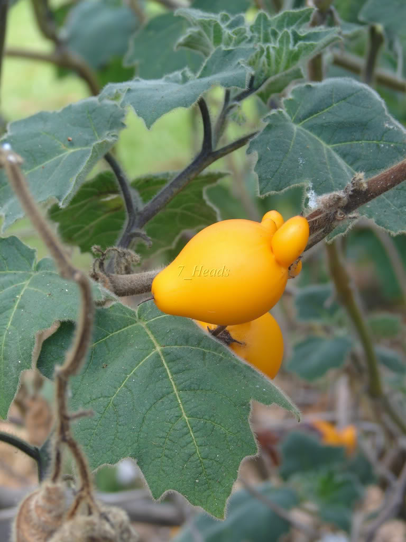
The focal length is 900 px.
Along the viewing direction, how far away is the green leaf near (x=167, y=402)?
I'd say 345 millimetres.
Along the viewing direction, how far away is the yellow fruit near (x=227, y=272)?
I'd say 315 millimetres.
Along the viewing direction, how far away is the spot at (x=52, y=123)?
I'd say 409 millimetres.
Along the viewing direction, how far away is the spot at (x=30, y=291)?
I'd say 368 millimetres.
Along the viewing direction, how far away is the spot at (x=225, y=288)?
I'd say 315 millimetres.
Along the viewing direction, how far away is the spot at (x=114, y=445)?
I'd say 345 millimetres.
